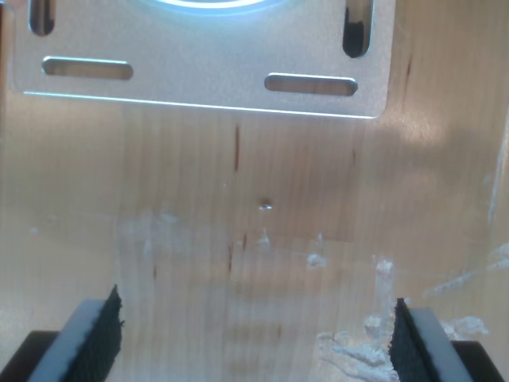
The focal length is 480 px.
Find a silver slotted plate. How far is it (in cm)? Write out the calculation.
Location: (200, 79)
Edges: (13, 59), (390, 59)
Apparent size = 390 − 13 = 377 px
Physical size ≈ 12.9 cm
Depth = focal length × physical size ÷ apparent size = 480 × 12.9 ÷ 377 = 16.4 cm
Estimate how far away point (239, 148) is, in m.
0.17
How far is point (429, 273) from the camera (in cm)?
17.6
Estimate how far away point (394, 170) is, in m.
0.17
